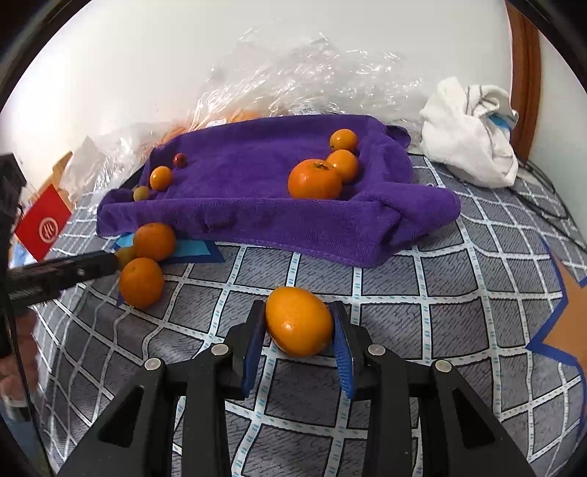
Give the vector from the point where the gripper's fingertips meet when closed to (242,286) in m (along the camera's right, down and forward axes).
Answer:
(-0.039, -0.012, 0.020)

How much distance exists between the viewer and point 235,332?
8.9cm

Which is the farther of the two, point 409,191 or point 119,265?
point 119,265

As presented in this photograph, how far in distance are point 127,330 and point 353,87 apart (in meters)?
0.440

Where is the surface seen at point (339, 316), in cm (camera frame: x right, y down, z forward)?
(1.9, 3.1, 10.1)

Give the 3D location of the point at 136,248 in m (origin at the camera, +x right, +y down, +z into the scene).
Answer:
(-0.136, -0.001, 0.155)

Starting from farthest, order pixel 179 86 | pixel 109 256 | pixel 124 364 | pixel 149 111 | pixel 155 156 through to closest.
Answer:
pixel 149 111, pixel 179 86, pixel 155 156, pixel 109 256, pixel 124 364

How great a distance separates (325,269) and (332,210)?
3.9 centimetres

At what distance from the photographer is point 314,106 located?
0.298m

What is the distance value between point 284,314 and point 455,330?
3.84 inches

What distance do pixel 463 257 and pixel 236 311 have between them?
0.515 ft

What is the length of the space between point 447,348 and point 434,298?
0.033 m

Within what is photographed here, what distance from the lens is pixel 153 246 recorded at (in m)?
0.153

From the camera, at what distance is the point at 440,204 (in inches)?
4.70

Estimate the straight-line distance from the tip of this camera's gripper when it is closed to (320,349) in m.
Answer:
0.032

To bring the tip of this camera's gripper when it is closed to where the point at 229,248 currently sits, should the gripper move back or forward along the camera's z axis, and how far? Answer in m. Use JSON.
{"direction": "forward", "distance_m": 0.044}

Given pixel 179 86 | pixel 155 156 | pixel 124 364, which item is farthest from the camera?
pixel 179 86

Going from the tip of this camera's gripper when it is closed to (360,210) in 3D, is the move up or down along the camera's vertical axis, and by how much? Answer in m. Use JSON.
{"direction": "up", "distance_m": 0.060}

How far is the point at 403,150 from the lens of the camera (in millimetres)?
185

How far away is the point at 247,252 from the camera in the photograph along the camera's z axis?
0.167 metres

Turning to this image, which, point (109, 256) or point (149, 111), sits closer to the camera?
point (109, 256)

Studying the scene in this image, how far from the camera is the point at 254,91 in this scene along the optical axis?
346mm

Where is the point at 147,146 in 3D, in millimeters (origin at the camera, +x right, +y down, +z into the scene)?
(-297, -203, 340)

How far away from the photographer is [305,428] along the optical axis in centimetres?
8.5

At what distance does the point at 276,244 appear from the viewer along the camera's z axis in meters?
0.163

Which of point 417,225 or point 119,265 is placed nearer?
point 417,225

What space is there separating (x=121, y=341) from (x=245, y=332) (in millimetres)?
123
